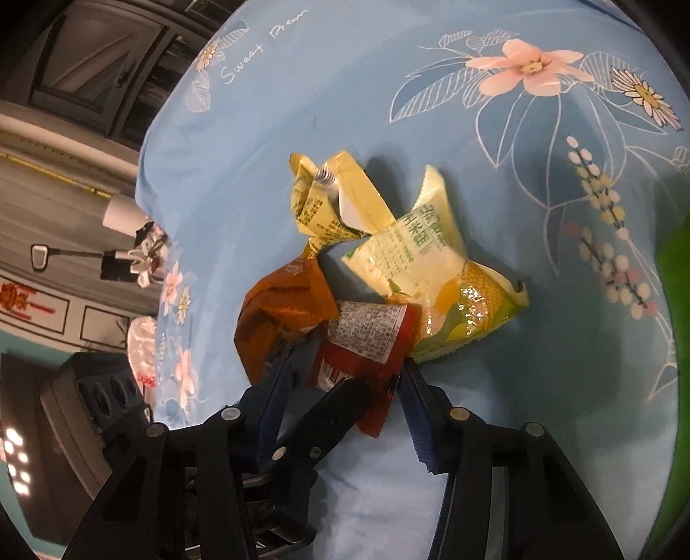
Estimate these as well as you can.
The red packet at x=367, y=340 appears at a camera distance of 123 millimetres.
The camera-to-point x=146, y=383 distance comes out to 677 millimetres.
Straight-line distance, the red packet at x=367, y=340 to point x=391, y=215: 68 millimetres.
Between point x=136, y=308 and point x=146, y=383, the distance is 1643 millimetres.
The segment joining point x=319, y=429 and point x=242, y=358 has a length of 96 millimetres.
